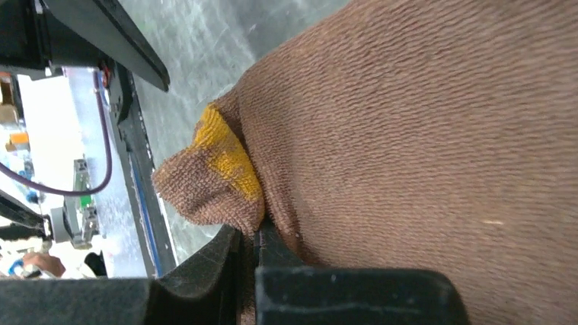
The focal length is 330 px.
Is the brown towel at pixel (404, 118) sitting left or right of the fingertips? right
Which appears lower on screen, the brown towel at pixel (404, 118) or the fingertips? the fingertips
